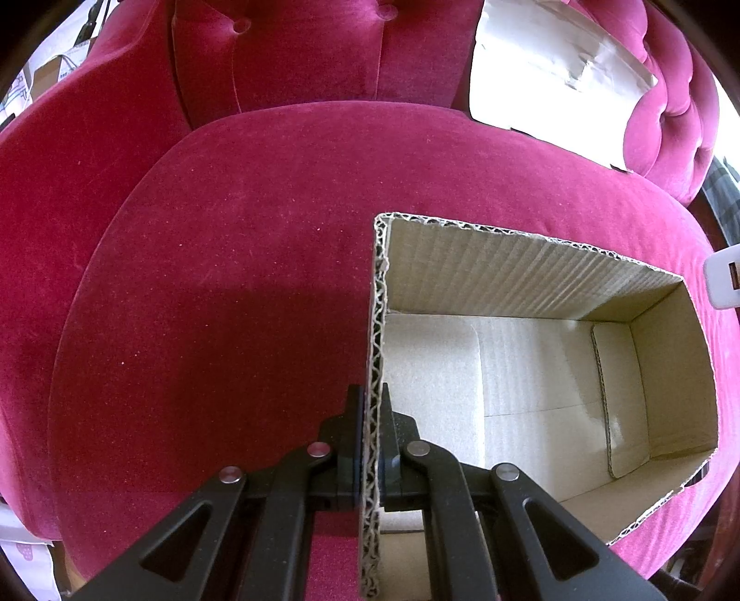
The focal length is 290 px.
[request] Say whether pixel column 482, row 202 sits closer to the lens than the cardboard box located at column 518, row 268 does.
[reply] no
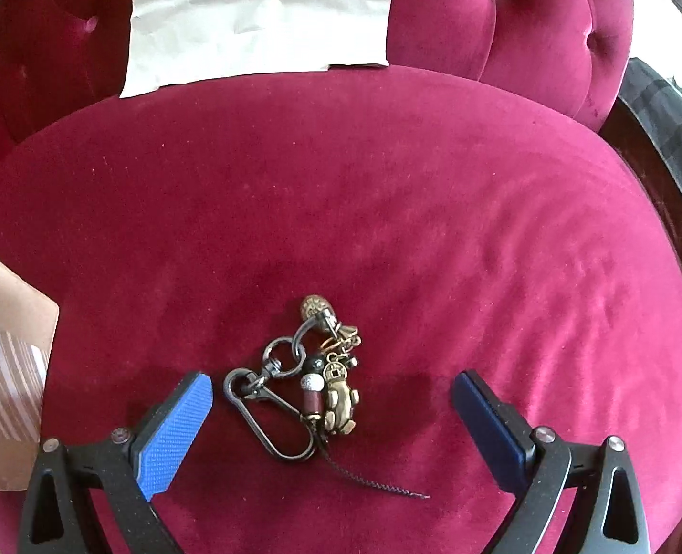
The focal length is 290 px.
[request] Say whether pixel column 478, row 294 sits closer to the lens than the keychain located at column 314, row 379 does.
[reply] no
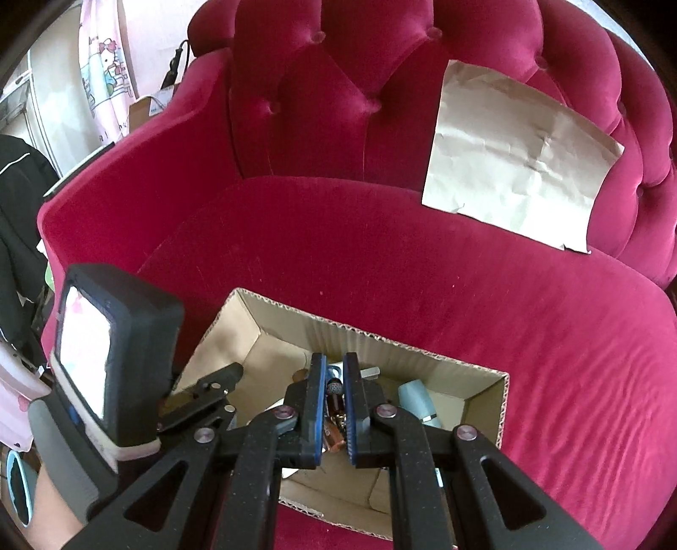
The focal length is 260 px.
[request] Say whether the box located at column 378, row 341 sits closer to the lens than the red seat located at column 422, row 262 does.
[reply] yes
